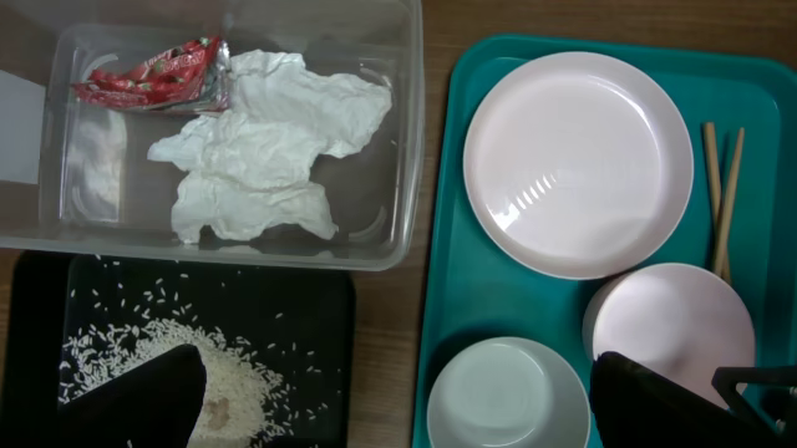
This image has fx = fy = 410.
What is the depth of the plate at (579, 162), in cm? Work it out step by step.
True size ≈ 18.8 cm
Opposite edges: (497, 84), (658, 245)
Size in the image = √((658 - 497)² + (245 - 84)²) = 228 px
Distance from the camera = focal length × true size / size in the image = 410 × 18.8 / 228 = 33.8 cm
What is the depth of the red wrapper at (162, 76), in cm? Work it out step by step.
True size ≈ 11.5 cm
Opposite edges: (87, 81), (224, 73)
Size in the image = √((224 - 87)² + (81 - 73)²) = 137 px
Distance from the camera = focal length × true size / size in the image = 410 × 11.5 / 137 = 34.4 cm
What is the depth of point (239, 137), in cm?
30.7
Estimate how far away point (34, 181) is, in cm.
32.1
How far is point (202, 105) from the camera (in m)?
0.323
